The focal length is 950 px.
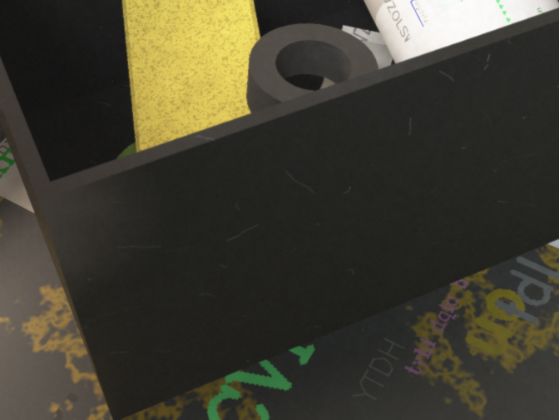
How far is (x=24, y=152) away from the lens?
30.6cm

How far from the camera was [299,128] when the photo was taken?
32.5 cm

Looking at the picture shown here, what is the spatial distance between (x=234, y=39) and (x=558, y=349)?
0.211 m

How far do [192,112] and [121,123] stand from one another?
0.131 meters

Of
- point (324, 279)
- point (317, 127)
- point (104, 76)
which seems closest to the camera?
point (317, 127)

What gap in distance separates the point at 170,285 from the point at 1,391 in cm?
12.9

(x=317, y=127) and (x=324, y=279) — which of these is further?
(x=324, y=279)

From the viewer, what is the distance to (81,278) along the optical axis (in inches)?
13.24

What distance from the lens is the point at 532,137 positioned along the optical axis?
0.399 meters

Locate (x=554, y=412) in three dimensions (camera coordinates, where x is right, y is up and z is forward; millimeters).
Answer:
(125, -92, 437)

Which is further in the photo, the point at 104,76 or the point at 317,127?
the point at 104,76

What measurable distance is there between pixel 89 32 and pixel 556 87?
0.837ft

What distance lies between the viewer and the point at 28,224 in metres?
0.496

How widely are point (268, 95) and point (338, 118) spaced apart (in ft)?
0.198

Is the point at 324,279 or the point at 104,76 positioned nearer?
the point at 324,279

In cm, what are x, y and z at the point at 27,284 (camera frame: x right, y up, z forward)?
(-12.6, -3.7, 47.5)

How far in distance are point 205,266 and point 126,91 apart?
0.692 ft

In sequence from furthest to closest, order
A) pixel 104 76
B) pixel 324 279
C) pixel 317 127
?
pixel 104 76, pixel 324 279, pixel 317 127

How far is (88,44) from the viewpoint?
0.518 m

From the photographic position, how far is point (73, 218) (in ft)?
1.013

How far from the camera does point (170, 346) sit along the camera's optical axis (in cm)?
40.1

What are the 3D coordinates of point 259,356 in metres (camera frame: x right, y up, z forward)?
(-0.010, -0.068, 0.445)

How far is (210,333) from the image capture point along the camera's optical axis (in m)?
0.408
